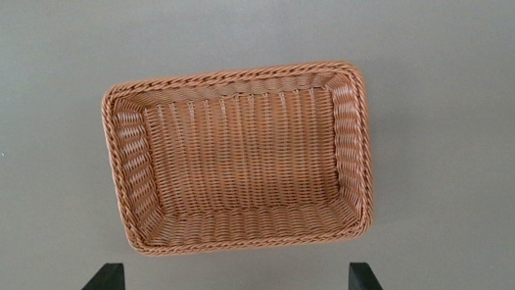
Query: What does the brown basket at (246, 158) measure across?
(1) 16 cm
(2) 56 cm
(3) 24 cm
(4) 37 cm
Result: 3
Query: Along the viewing direction, how far away is the brown basket at (246, 158)?
(1) 56 cm
(2) 96 cm
Result: 1
Query: how long is the brown basket at (246, 158)
(1) 16 cm
(2) 34 cm
Result: 2
